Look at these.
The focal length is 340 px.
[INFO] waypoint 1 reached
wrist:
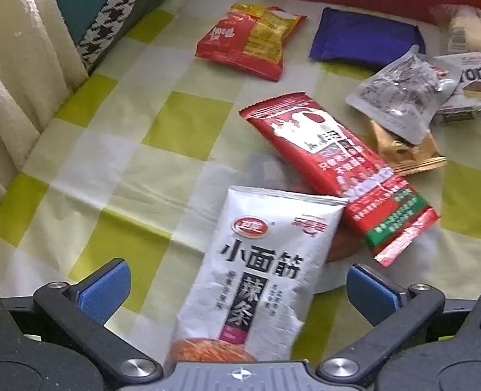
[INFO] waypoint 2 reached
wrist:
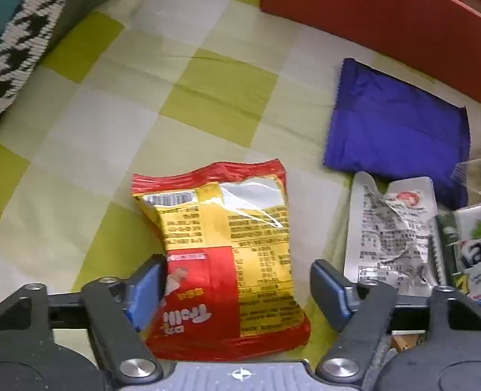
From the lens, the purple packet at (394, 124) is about 0.20 m away.
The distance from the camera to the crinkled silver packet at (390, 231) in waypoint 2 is 0.18 m.
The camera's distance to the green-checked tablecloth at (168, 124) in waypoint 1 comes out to 0.26 m.
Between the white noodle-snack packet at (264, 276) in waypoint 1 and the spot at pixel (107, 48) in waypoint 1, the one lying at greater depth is the spot at pixel (107, 48) in waypoint 1.
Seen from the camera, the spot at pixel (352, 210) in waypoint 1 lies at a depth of 0.19 m.
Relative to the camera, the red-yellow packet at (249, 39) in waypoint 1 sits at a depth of 0.28 m.
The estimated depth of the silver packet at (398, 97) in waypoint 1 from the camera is 0.23 m.
